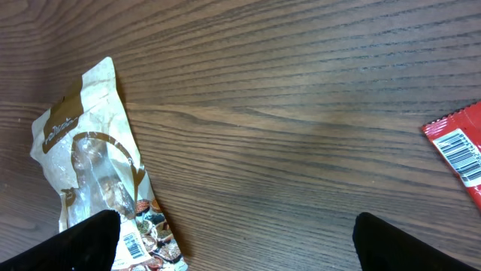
To move the view from the tan packet at pixel (84,150) over to the red stick packet at pixel (453,132), should the frame pan left or right?

Right

If we keep only the pixel columns to the left of the red stick packet at pixel (453,132)'s center, is the tan packet at pixel (84,150)'s center kept?

Yes

For the barcode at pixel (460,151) and the tan packet at pixel (84,150) to be equally far from the camera by moving only the tan packet at pixel (84,150), should the tan packet at pixel (84,150) go toward the camera or away from the camera?

Toward the camera

Does reaching the barcode with the camera take a longer move than reaching the tan packet at pixel (84,150)?

No

Pushing it toward the image centre, which direction does the barcode go: right or left?

Left

